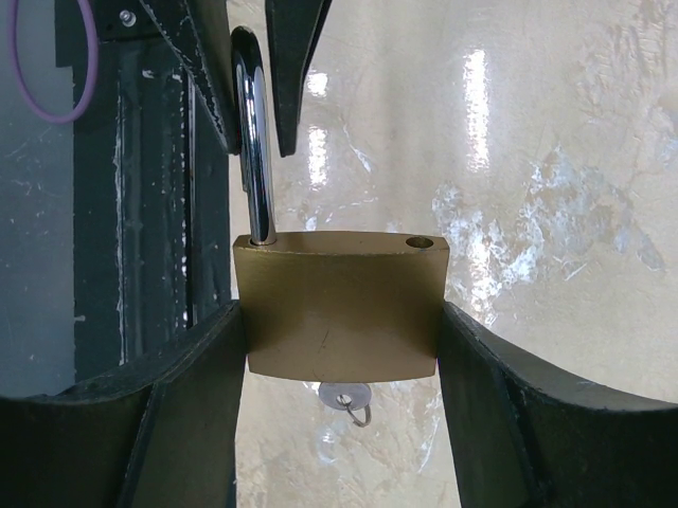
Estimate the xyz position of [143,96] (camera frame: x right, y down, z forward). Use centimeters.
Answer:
(-18.4, -14.7, 37.2)

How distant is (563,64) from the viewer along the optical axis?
31.4 cm

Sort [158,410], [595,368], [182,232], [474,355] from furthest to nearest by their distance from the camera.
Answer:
[182,232] → [595,368] → [474,355] → [158,410]

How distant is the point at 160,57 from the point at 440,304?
36.6 centimetres

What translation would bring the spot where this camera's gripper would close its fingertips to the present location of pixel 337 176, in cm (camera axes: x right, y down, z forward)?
(-0.7, -8.7, 19.5)

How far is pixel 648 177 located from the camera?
302 millimetres

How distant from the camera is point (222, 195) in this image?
1.191 ft

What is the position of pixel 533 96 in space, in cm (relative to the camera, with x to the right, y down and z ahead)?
(14.3, -12.6, 31.7)

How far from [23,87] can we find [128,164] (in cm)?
13.3

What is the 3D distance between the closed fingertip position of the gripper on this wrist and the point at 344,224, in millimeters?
199

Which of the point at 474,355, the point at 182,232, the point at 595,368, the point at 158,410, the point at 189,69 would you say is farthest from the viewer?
the point at 182,232

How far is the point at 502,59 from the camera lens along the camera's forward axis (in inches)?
12.68

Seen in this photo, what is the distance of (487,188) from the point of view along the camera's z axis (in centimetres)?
32.3

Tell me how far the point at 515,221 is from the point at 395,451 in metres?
0.205

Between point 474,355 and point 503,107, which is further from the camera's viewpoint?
point 503,107

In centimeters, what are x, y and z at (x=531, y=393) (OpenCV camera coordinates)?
(3.1, 2.2, 7.0)

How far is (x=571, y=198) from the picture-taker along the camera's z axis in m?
0.312

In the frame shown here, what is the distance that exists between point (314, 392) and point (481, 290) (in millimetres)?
159

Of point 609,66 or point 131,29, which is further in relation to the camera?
point 131,29

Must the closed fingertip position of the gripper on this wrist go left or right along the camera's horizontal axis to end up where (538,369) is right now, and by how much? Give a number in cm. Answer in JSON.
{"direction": "right", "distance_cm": 4.1}

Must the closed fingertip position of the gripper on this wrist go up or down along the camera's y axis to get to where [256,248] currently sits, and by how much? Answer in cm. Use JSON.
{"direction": "up", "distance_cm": 2.2}

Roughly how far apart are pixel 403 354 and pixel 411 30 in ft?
0.967

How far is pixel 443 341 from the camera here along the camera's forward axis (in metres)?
0.132

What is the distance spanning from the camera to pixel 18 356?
0.387 m

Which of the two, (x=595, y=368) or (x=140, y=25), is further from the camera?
(x=140, y=25)

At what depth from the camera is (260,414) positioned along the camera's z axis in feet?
1.162

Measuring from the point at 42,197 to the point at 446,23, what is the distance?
0.391 m
